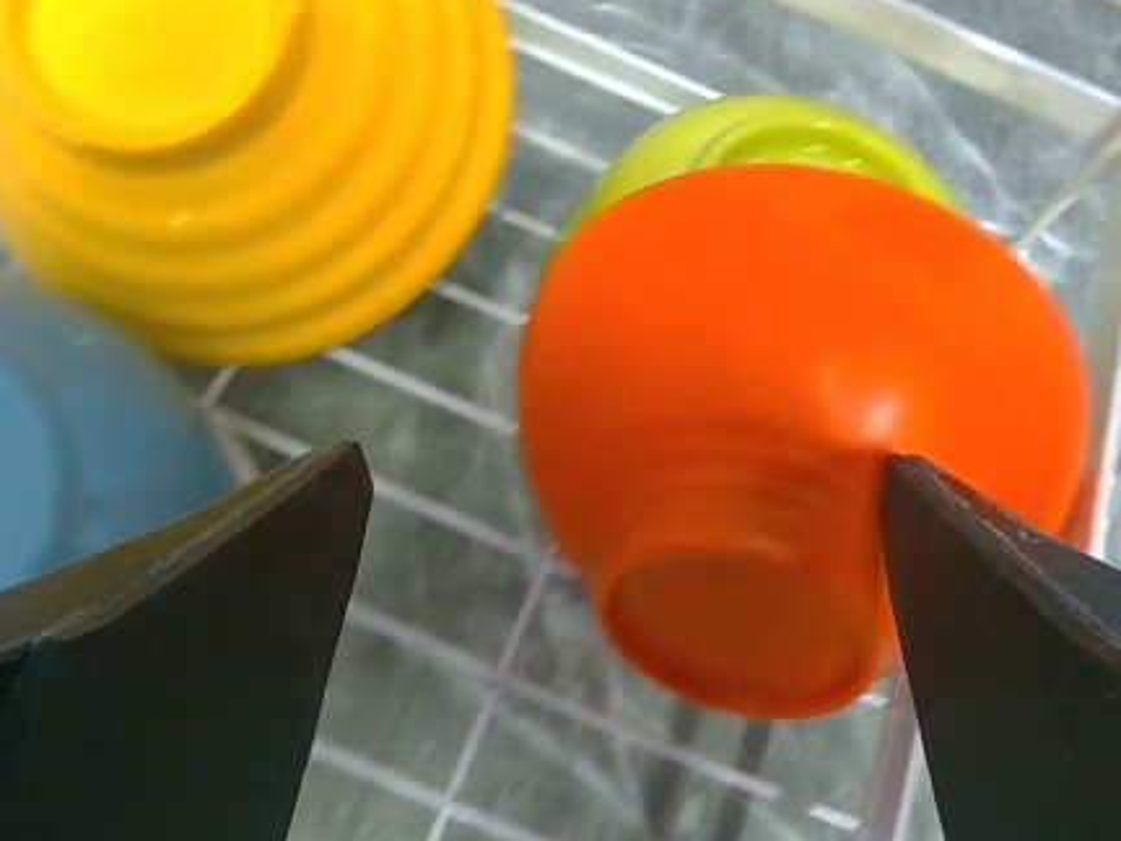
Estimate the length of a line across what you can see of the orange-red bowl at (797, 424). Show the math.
True span: about 9.2 cm
Opposite edges: (572, 561), (980, 228)
Span in pixels = sqrt((980 - 572)^2 + (561 - 228)^2) = 527 px
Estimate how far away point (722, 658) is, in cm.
17.5
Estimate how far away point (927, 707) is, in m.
0.125
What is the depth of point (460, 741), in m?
0.249
